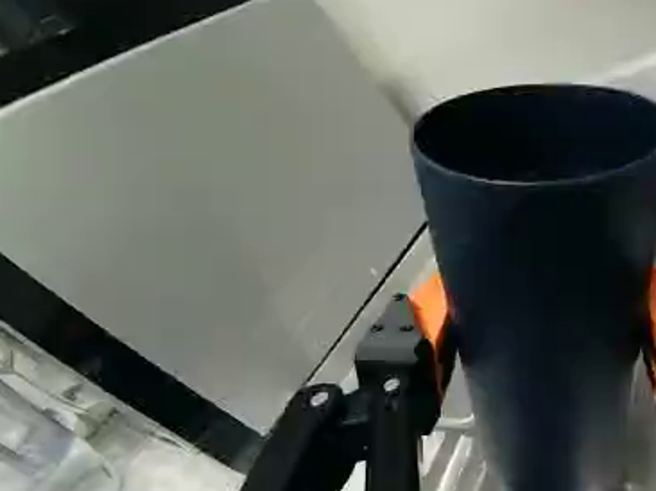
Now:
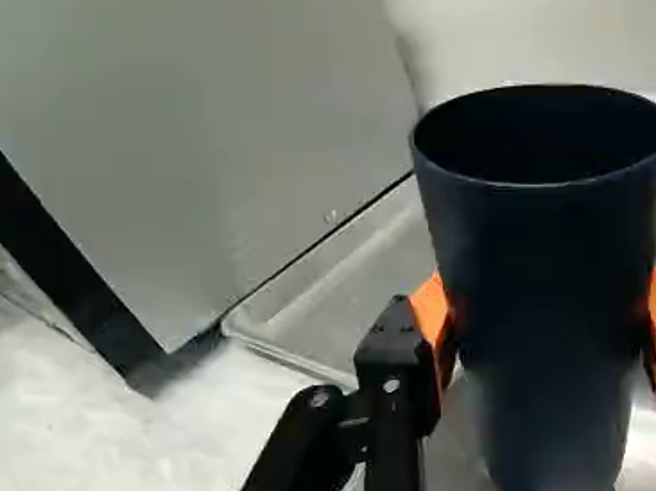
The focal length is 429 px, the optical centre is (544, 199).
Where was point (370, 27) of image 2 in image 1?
[355, 89]
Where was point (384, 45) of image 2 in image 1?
[374, 101]
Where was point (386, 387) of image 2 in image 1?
on the gripper
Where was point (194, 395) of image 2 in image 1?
hidden
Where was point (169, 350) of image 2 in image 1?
[264, 433]
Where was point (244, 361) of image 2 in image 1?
hidden
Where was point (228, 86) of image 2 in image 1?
[244, 185]
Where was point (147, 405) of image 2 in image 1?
hidden
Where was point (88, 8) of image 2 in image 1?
[103, 157]
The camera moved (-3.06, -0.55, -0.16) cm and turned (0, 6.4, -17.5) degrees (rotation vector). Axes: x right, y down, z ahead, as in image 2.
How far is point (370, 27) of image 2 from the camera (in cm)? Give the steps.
Match in image 1: (355, 89)
Lens distortion: small
Corrected for the turn = (355, 89) rotated by (0, -6.4, 17.5) degrees = (341, 21)
Disparity in x = 341 − 370 = -29 px
Pixels from centre = 341 − 544 = -203 px
Depth = (focal length × move right − pixels from centre × move ahead) ÷ disparity = (429 × (-3.06) − (-203) × (-0.16)) ÷ (-29) = (-1312.74 − 32.48) ÷ (-29) = -1345.22 ÷ (-29) = 46.4 cm
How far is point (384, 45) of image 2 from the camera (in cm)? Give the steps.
Match in image 1: (374, 101)
Lens distortion: small
Corrected for the turn = (374, 101) rotated by (0, -6.4, 17.5) degrees = (357, 40)
Disparity in x = 357 − 384 = -27 px
Pixels from centre = 357 − 544 = -187 px
Depth = (focal length × move right − pixels from centre × move ahead) ÷ disparity = (429 × (-3.06) − (-187) × (-0.16)) ÷ (-27) = (-1312.74 − 29.92) ÷ (-27) = -1342.66 ÷ (-27) = 49.7 cm
